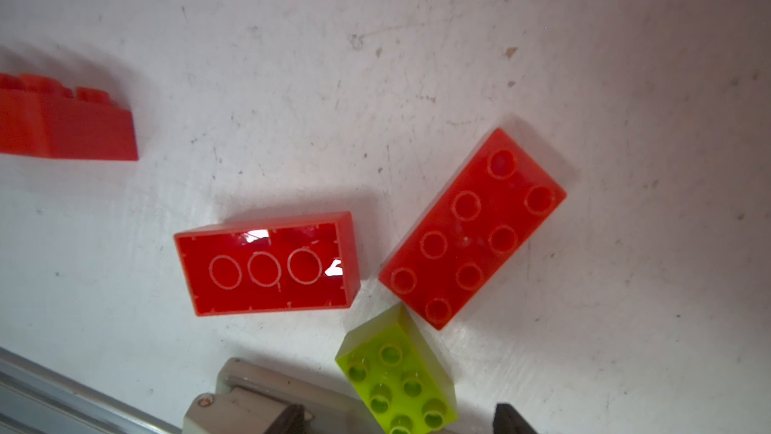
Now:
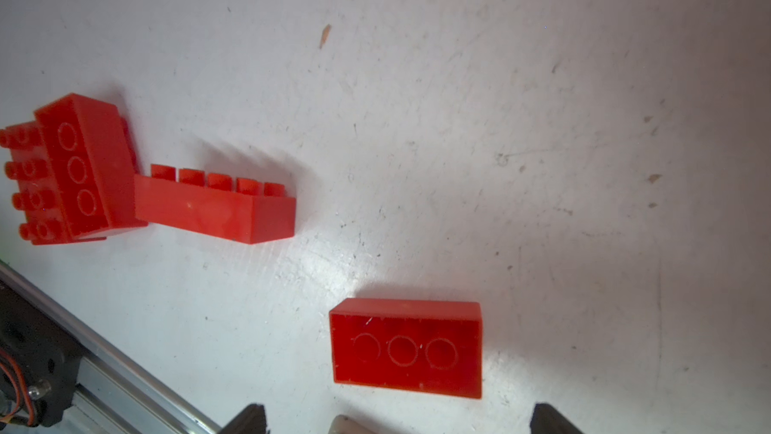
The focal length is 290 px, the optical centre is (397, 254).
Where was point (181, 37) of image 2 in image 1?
out of view
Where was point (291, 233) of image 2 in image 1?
[134, 156]
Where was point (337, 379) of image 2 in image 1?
[198, 312]
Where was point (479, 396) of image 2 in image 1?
[347, 305]
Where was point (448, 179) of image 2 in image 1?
[301, 71]
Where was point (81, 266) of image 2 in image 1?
out of view
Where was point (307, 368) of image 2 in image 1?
[186, 314]
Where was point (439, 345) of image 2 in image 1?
[300, 257]
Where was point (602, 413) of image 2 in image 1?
[483, 311]
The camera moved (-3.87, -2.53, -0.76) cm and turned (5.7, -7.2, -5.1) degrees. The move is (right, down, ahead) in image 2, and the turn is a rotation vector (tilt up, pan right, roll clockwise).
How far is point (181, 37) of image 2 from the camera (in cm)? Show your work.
Match in image 1: out of view, so can't triangulate
Estimated depth ≈ 14.5 cm
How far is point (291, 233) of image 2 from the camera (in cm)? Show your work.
Match in image 1: (134, 156)
Lens distortion: small
Corrected for the turn = (134, 156) rotated by (-5.7, 7.2, 5.1) degrees = (207, 176)
Shift in x = 207 - 291 = -84 px
Pixels from centre = 207 - 397 = -190 px
Depth = (focal length * move right - pixels from centre * move ahead) / shift = (290 * (-3.87) - (-190) * (-0.76)) / (-84) = (-1122.3 - 144.4) / (-84) = -1266.7 / (-84) = 15.1 cm
